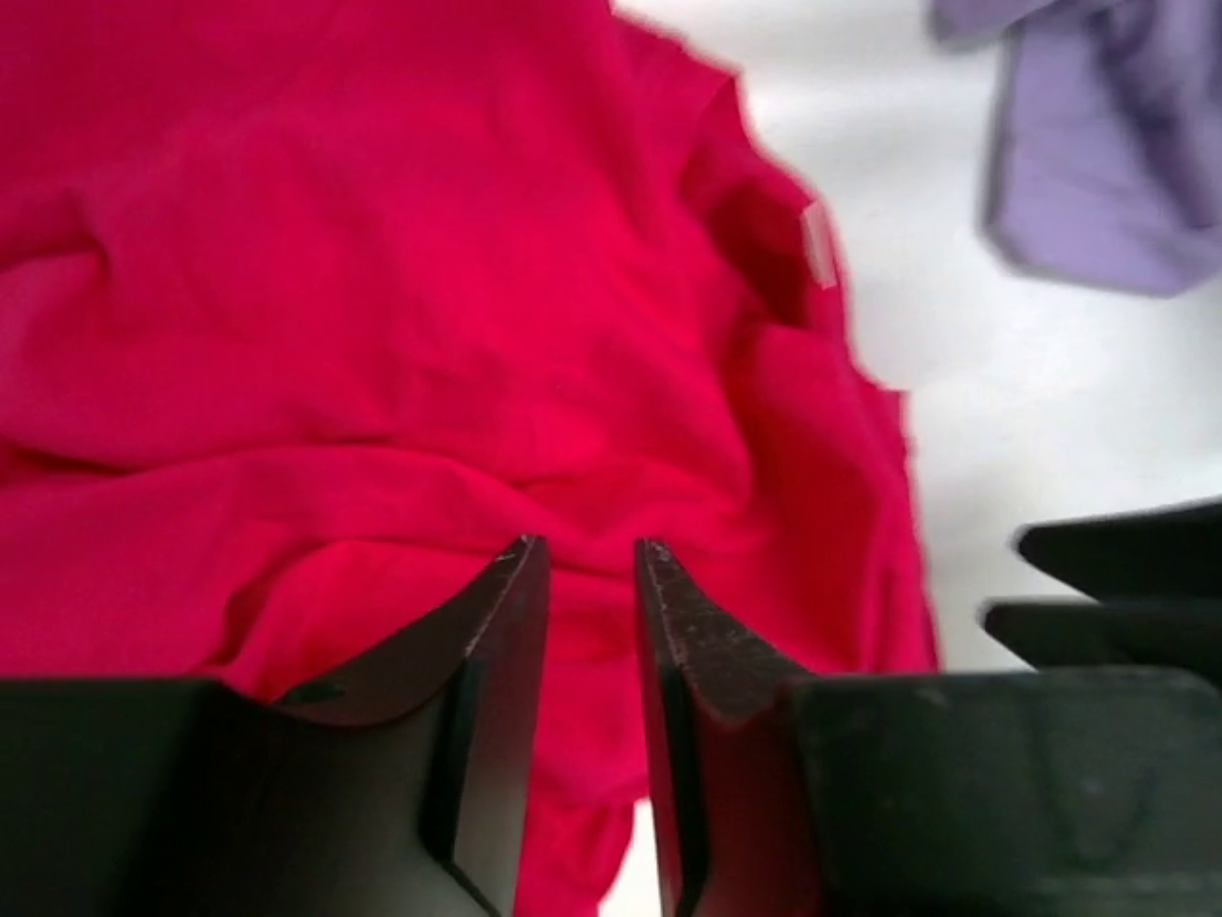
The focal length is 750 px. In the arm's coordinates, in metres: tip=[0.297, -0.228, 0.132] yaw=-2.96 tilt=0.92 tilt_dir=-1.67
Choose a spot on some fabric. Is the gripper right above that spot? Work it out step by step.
Fabric: at (384, 287)
Going straight down, the gripper lands at: (499, 516)
Offset right in the picture ≈ -0.034 m
Offset up in the picture ≈ 0.068 m
Picture right, in the arm's axes = (cos(yaw), sin(yaw)) = (cos(-2.96), sin(-2.96)) = (-0.984, -0.181)
Picture up, in the arm's axes = (-sin(yaw), cos(yaw)) = (0.181, -0.984)
Move = offset right × picture right + offset up × picture up = -0.034 × (-0.984, -0.181) + 0.068 × (0.181, -0.984) = (0.046, -0.061) m
Goal = tip + move = (0.297, -0.228) + (0.046, -0.061) = (0.343, -0.289) m
Distance to move = √(0.046² + (-0.061)²) = 0.076 m
Lined up (within 0.02 m)? 0.076 ≥ 0.02, so no
